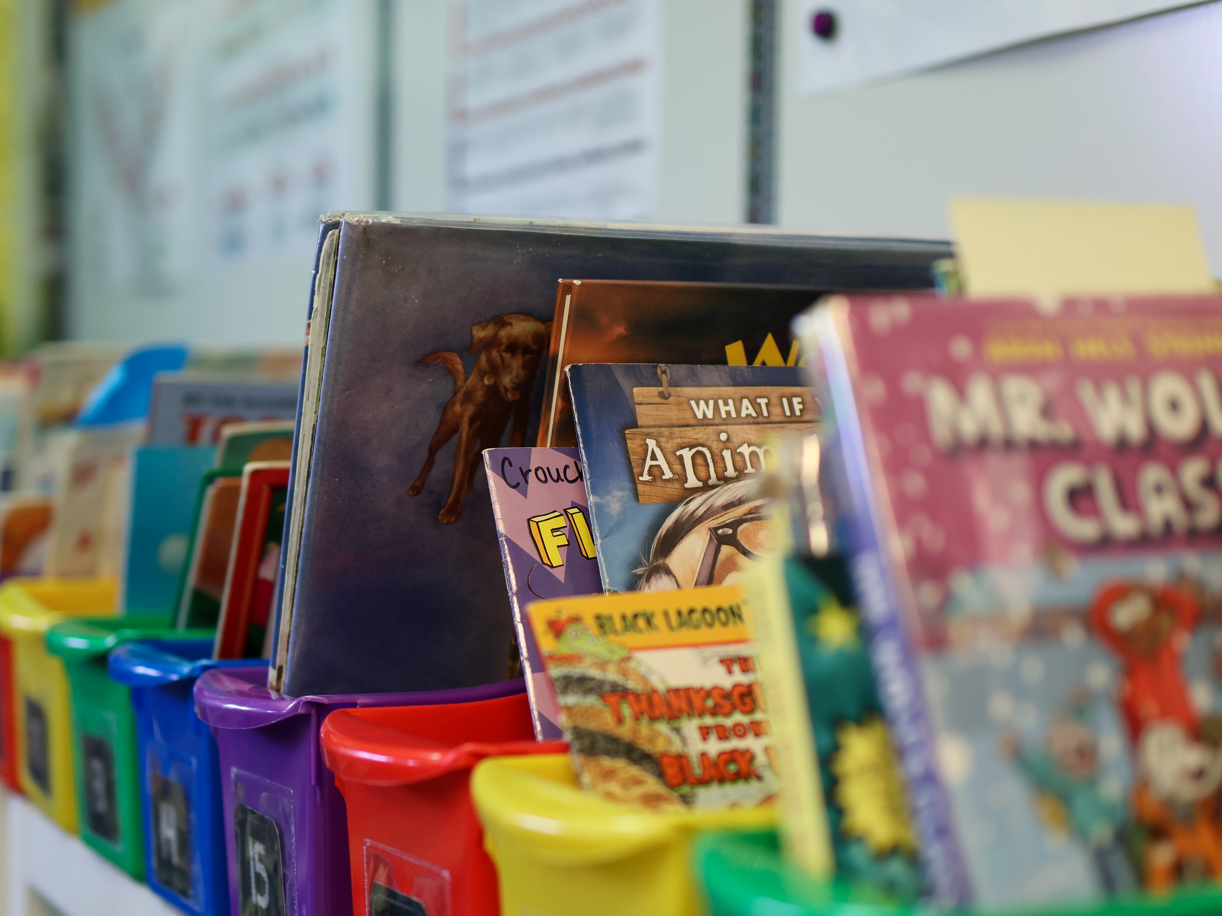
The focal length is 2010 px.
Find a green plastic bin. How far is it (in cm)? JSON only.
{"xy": [106, 728], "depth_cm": 106.4}
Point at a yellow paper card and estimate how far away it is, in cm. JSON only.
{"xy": [1075, 247], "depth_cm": 70.2}
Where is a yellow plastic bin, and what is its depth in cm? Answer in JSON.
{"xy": [45, 684], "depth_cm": 115.6}
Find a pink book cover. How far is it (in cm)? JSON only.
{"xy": [1100, 586], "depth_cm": 64.8}
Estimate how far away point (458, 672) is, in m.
0.935
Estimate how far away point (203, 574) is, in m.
1.061
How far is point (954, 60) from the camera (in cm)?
112.0
